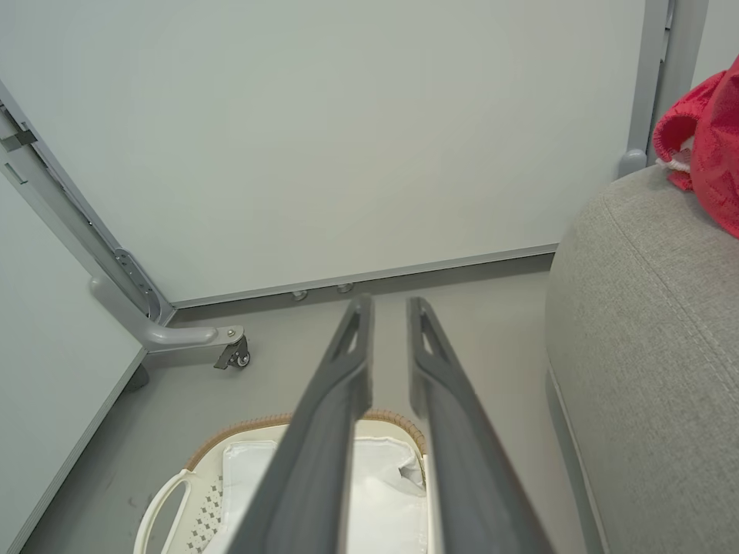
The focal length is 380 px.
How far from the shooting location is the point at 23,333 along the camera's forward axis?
22.02 inches

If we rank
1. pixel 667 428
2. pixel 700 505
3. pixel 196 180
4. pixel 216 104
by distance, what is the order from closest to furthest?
pixel 700 505 → pixel 667 428 → pixel 216 104 → pixel 196 180

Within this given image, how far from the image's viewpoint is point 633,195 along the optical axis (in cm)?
33.2

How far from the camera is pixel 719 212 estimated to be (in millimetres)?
247

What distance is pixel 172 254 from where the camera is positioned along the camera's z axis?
2.606ft

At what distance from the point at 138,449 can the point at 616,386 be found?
30.34 inches

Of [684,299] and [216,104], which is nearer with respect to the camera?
[684,299]

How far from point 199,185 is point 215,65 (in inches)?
8.33

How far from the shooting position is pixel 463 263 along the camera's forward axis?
75.1 centimetres

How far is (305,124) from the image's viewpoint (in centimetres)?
60.7

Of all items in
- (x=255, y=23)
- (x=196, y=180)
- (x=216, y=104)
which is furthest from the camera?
(x=196, y=180)

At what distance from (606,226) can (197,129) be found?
612 mm

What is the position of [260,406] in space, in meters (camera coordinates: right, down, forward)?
(-0.197, 0.236, 0.687)

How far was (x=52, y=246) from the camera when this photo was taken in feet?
2.036

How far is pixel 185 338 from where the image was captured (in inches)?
29.71

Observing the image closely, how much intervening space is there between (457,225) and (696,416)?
527mm

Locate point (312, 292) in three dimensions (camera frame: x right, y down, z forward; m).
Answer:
(-0.136, 0.039, 0.914)

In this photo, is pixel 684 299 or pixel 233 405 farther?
pixel 233 405

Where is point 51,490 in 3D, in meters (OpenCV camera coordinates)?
(-0.487, 0.328, 0.563)

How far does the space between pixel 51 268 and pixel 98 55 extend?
34.7 cm

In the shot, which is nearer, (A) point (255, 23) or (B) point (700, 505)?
(B) point (700, 505)

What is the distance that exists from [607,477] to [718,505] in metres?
0.123

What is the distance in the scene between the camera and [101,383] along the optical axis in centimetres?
67.1
